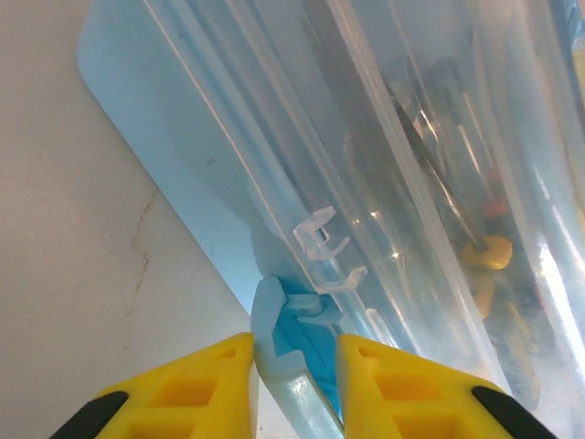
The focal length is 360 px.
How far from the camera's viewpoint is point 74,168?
0.121 meters

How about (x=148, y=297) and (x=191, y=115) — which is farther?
(x=148, y=297)

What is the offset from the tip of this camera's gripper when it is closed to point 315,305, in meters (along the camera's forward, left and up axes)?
(0.007, -0.005, 0.011)

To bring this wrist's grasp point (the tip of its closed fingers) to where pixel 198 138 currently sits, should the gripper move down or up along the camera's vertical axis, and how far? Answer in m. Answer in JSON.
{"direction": "up", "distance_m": 0.057}

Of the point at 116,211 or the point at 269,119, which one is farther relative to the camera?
the point at 116,211

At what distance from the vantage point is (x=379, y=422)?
55 millimetres

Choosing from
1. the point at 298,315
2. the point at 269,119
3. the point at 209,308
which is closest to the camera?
the point at 269,119

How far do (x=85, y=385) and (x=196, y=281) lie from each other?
5.1 cm

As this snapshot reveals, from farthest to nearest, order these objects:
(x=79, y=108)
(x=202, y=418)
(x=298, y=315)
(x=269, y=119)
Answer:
(x=79, y=108) > (x=298, y=315) > (x=269, y=119) > (x=202, y=418)

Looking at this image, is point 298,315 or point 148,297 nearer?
point 298,315

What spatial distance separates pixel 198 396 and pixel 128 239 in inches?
3.01

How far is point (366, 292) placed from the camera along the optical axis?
0.323 ft

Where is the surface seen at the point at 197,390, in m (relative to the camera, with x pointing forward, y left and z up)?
(0.072, 0.019, -0.035)

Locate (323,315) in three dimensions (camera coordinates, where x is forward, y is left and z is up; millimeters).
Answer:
(101, -8, -27)

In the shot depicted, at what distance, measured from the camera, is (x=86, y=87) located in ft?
0.415

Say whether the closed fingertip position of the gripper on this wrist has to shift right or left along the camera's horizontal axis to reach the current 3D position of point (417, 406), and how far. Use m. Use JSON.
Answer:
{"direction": "right", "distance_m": 0.019}

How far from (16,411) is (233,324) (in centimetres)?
7.5

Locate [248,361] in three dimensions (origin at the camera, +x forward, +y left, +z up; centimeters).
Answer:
(7.6, 0.9, -3.0)

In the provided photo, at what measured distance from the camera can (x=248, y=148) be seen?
0.082m

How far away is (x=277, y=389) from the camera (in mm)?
87

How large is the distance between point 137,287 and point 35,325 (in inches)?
1.25

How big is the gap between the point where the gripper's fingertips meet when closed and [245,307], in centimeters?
6.3

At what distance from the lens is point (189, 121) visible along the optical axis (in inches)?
3.81

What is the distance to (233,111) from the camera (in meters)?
0.080

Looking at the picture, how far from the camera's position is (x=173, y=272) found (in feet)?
0.459

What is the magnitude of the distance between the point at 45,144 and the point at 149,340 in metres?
0.076

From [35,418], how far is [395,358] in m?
0.108
